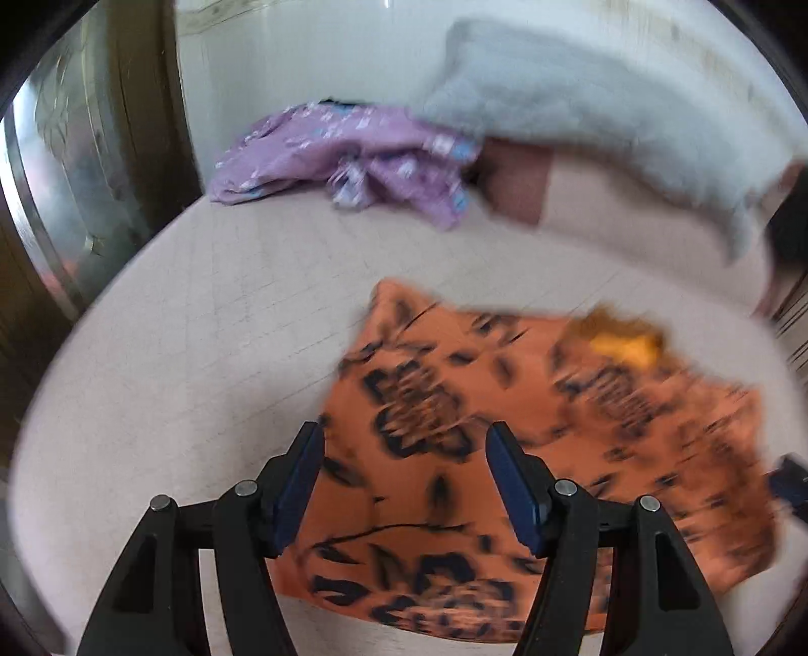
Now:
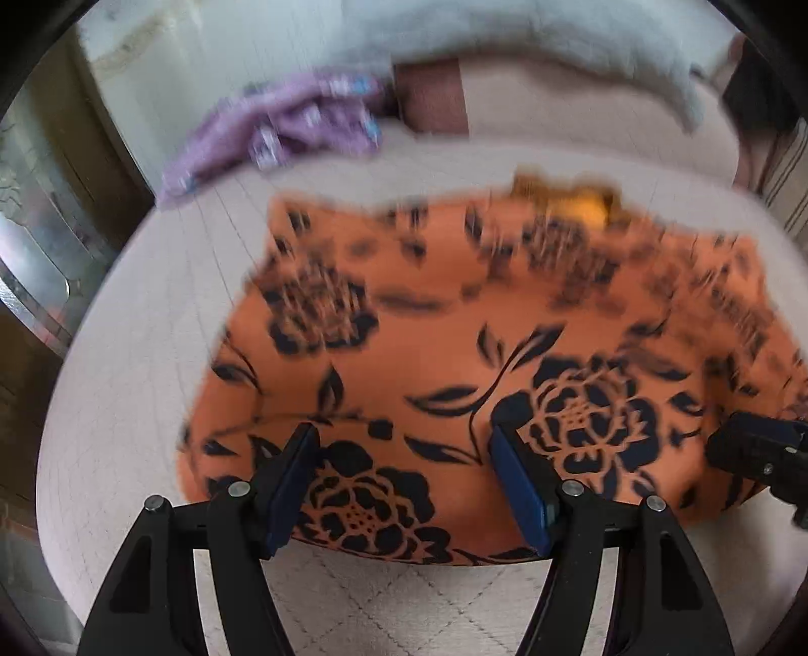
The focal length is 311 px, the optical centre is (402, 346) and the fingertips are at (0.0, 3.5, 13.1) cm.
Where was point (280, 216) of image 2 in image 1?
[387, 301]
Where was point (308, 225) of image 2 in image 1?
[409, 315]
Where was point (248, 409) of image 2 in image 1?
[363, 514]
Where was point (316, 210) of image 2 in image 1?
[419, 300]
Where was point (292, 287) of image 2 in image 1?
[390, 379]
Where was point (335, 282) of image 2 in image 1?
[432, 384]
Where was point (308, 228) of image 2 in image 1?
[409, 318]
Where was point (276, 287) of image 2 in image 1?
[373, 374]
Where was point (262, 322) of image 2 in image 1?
[364, 413]
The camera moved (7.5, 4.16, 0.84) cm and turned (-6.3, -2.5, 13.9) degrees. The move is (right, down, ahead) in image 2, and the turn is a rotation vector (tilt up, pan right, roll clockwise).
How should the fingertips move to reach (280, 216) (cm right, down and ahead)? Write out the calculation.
Same point in image 1: (387, 301)
Lens distortion: too large to triangulate
Estimated depth: about 19.5 cm
Right of the camera: about -8.7 cm
Down from the camera: about -9.2 cm
Offset = (right, down, depth) - fingertips = (-8.7, -9.2, 19.5) - (0.0, 3.5, 13.1) = (-8.7, -12.7, 6.4) cm
Is that point where the fingertips would close? no
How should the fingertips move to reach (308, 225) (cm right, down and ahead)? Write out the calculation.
Same point in image 1: (409, 315)
Lens distortion: too large to triangulate
Estimated depth: about 20.1 cm
Right of the camera: about -6.7 cm
Down from the camera: about -8.6 cm
Offset = (right, down, depth) - fingertips = (-6.7, -8.6, 20.1) - (0.0, 3.5, 13.1) = (-6.7, -12.1, 7.0) cm
Is that point where the fingertips would close? no
